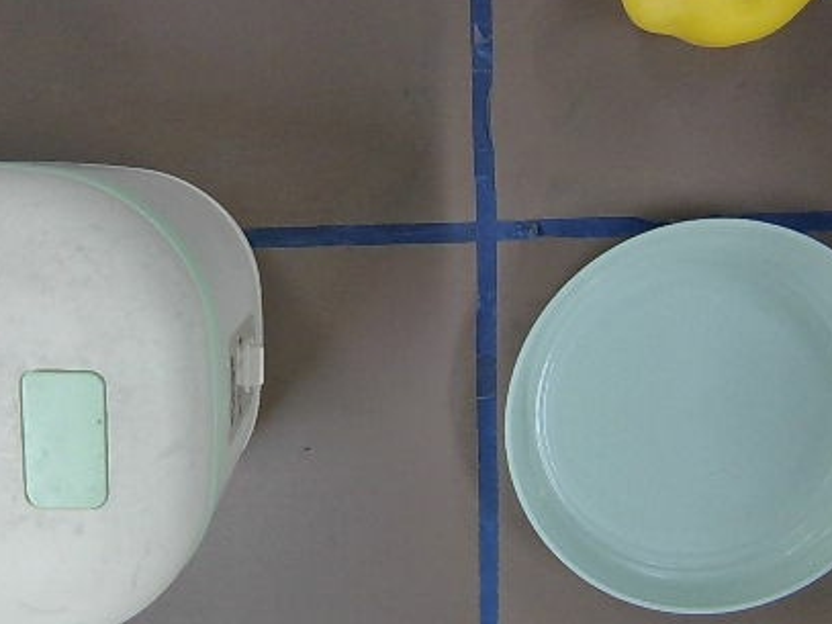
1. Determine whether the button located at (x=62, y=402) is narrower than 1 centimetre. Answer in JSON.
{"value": false}
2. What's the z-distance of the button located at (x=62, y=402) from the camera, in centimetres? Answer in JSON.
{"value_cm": 29.4}
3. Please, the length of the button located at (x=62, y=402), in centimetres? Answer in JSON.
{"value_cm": 4.5}
